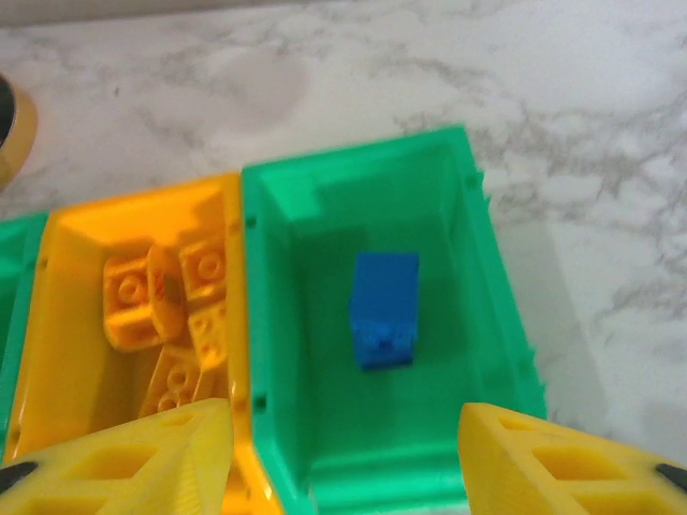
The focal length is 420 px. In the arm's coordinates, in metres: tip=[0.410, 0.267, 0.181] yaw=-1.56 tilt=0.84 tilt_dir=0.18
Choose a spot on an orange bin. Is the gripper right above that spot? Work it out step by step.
Orange bin: at (64, 323)
Spot straight below the gripper: (399, 432)
Gap right in the picture: about -0.178 m
Gap up in the picture: about 0.054 m
Picture right, in the arm's axes = (cos(yaw), sin(yaw)) = (cos(-1.56), sin(-1.56)) = (0.011, -1.000)
Picture up, in the arm's axes = (-sin(yaw), cos(yaw)) = (1.000, 0.011)
Move = gap right * picture right + gap up * picture up = -0.178 * (0.011, -1.000) + 0.054 * (1.000, 0.011) = (0.052, 0.179) m
Target = tip + move = (0.410, 0.267) + (0.052, 0.179) = (0.462, 0.446) m
Length of the move = sqrt(0.052^2 + 0.179^2) = 0.186 m
Lined up (within 0.02 m)? 0.186 >= 0.02, so no
